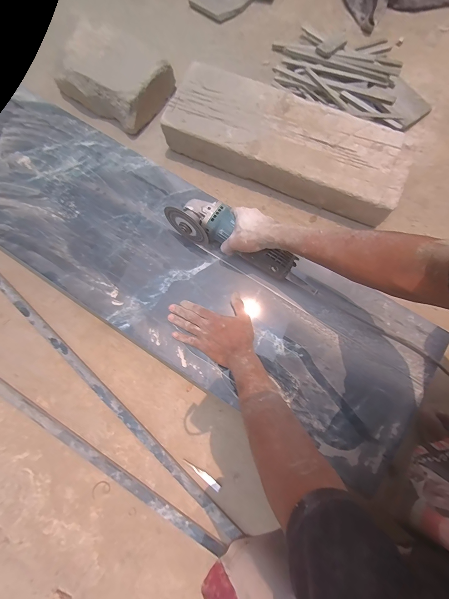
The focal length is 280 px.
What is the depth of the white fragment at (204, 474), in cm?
61.6
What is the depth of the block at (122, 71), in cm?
76.8
